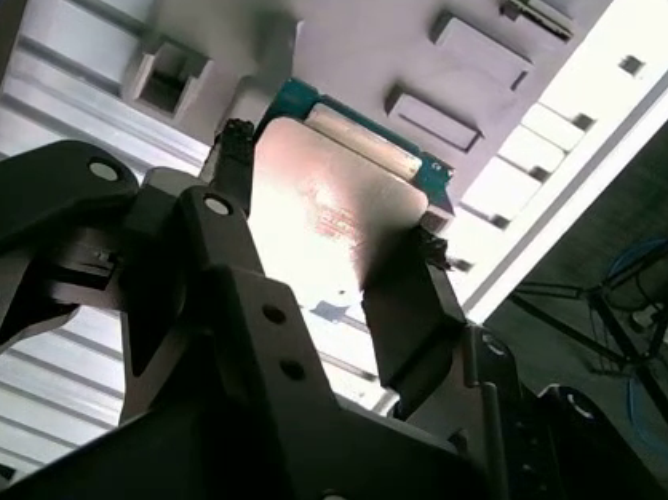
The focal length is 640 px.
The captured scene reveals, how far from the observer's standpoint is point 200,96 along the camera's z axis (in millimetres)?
372

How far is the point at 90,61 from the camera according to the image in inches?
14.26

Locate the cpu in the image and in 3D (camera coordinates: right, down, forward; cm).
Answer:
(325, 219), at (-0.2, -0.7, 15.7)

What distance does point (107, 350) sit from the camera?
480 mm

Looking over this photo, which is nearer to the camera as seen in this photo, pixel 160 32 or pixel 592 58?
pixel 160 32

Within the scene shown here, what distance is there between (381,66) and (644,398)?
1588 millimetres

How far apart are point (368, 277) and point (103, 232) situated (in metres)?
0.08

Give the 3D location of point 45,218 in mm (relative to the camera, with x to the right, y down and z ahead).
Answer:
(-41, -5, 87)

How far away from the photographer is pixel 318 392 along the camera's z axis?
3.03 inches

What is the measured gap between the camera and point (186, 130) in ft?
1.26

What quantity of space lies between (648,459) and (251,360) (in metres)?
2.01

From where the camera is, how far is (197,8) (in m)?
0.34

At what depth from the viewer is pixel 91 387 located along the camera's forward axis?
501 mm

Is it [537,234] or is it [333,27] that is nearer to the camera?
[333,27]

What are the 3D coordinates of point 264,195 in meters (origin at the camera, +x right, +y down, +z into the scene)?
(-0.016, -0.013, 0.149)

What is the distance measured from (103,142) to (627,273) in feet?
4.05

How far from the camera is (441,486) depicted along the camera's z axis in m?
0.08
